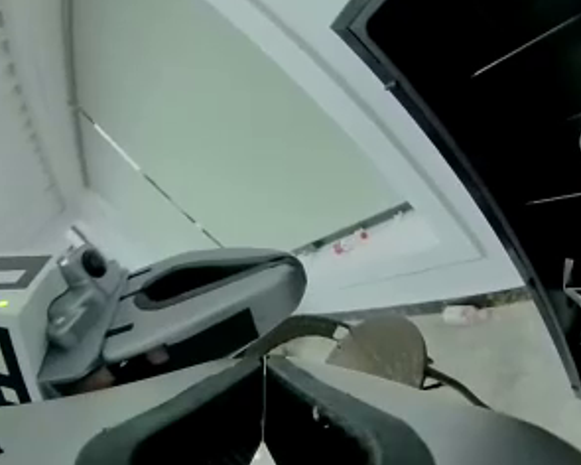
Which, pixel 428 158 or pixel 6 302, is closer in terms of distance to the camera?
pixel 6 302

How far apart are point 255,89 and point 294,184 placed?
1.518ft

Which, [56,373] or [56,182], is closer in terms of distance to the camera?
[56,373]

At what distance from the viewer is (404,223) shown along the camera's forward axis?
47.48 inches

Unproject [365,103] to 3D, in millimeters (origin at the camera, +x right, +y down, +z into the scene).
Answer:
(208, -349, 759)

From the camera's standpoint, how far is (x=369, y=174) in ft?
3.65

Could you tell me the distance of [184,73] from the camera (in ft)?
3.88

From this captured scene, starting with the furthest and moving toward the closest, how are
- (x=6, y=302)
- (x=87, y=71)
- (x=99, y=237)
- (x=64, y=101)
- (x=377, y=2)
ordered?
(x=99, y=237), (x=64, y=101), (x=87, y=71), (x=377, y=2), (x=6, y=302)

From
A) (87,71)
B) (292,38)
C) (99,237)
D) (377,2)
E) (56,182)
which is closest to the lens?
(377,2)

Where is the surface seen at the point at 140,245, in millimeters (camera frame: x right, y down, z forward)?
(-1911, 179, 3519)

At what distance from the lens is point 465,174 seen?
0.38 meters

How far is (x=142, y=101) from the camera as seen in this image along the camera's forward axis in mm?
1464

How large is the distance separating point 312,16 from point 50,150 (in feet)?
9.52

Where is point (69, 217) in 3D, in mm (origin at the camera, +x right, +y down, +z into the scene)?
(-3205, -187, 3660)

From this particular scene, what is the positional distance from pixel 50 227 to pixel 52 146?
182.9 cm

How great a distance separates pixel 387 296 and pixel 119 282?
4.370 feet

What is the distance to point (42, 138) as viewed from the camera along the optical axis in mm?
2138

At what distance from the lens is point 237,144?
135.2cm

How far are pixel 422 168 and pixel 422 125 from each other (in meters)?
0.49

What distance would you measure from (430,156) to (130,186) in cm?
243.5

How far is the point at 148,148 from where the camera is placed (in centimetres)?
178.2

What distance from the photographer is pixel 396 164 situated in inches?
32.60

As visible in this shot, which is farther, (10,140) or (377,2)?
(10,140)
